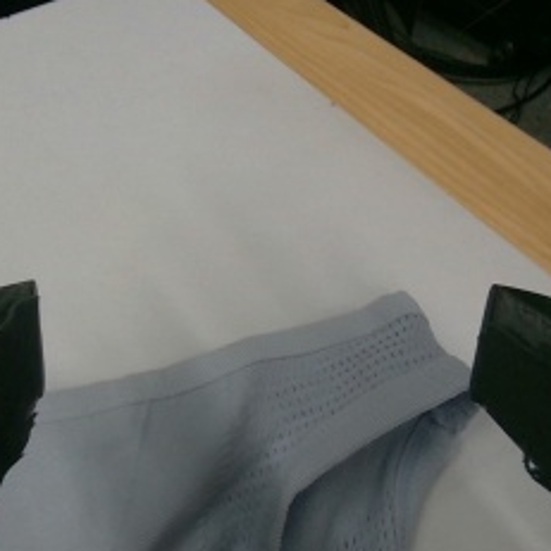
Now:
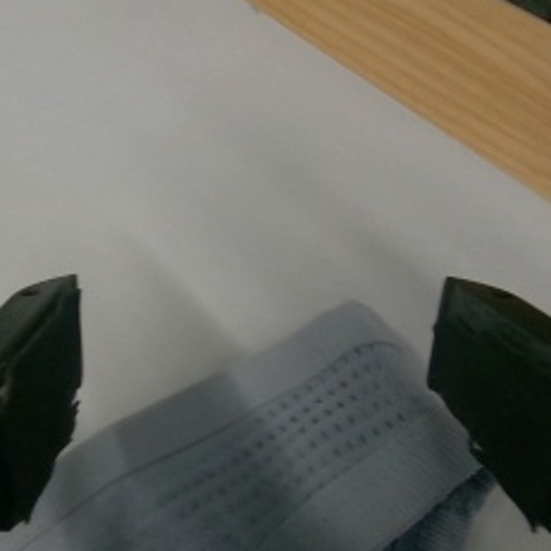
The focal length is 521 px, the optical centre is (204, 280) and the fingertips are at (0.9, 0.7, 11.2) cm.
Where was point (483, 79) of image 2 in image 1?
[491, 175]
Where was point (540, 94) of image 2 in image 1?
[531, 191]
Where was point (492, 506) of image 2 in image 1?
[475, 430]
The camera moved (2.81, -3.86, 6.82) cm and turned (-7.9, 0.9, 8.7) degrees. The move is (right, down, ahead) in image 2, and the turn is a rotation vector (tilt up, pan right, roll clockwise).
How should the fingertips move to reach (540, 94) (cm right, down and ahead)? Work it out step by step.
In image 1: (531, 191)
Lens distortion: small
Corrected for the turn = (531, 191) rotated by (7.9, -0.9, -8.7) degrees = (509, 66)
Disparity in x = 509 - 540 = -31 px
Pixels from centre = 509 - 204 = 305 px
Depth = (focal length * move right - pixels from centre * move ahead) / disparity = (521 * 2.81 - 305 * 6.82) / (-31) = (1464.01 - 2080.1) / (-31) = -616.09 / (-31) = 19.9 cm
Right of the camera ~ 13.0 cm
Down from the camera ~ -7.3 cm
From the fingertips = (right, down, depth) - fingertips = (13.0, -7.3, 19.9) - (0.9, 0.7, 11.2) = (12.1, -8.0, 8.7) cm
Between the fingers? no
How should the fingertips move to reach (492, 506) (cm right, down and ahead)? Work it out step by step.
In image 1: (475, 430)
Lens distortion: small
Corrected for the turn = (475, 430) rotated by (7.9, -0.9, -8.7) degrees = (472, 314)
Disparity in y = 314 - 506 = -192 px
Pixels from centre = 314 - 280 = 34 px
Depth = (focal length * move down - pixels from centre * move ahead) / disparity = (521 * (-3.86) - 34 * 6.82) / (-192) = (-2011.06 - 231.88) / (-192) = -2242.94 / (-192) = 11.7 cm
Right of the camera = (x - centre x) * depth / focal length = (492 - 204) * 11.7 / 521 = 6.5 cm
Down from the camera = (y - centre y) * depth / focal length = (506 - 280) * 11.7 / 521 = 5.1 cm
From the fingertips = (right, down, depth) - fingertips = (6.5, 5.1, 11.7) - (0.9, 0.7, 11.2) = (5.6, 4.4, 0.5) cm
Between the fingers? no
